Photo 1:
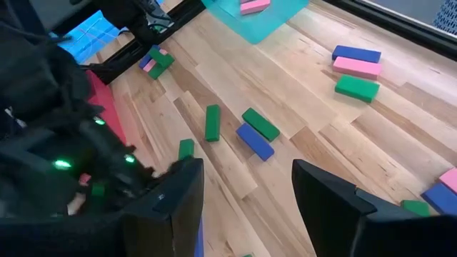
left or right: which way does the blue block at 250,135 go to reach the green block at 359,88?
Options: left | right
right
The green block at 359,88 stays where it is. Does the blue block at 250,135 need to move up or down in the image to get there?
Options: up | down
up
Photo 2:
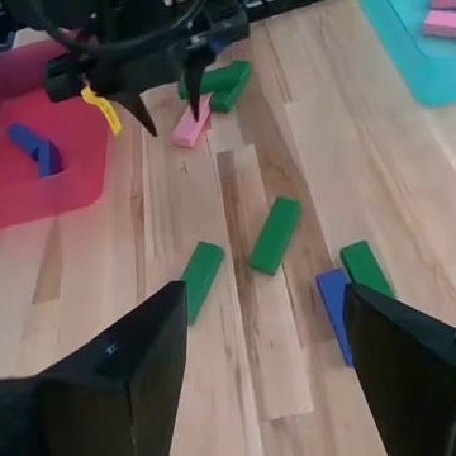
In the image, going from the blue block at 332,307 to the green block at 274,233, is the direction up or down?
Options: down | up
up
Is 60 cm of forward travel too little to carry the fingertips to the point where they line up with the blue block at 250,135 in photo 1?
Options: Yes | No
No
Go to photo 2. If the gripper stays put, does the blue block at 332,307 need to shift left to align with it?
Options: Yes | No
Yes
